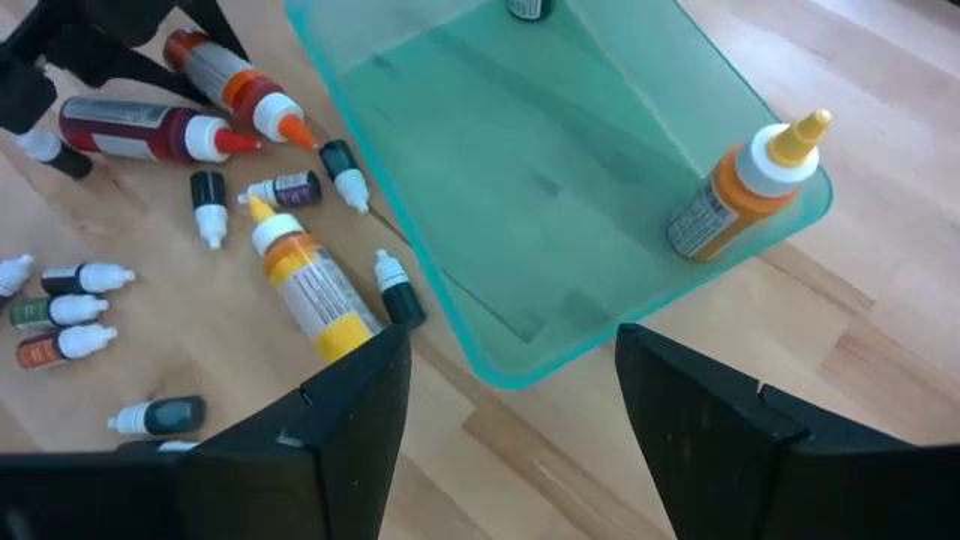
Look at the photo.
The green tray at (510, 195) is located 20cm from the end effector's fingertips.
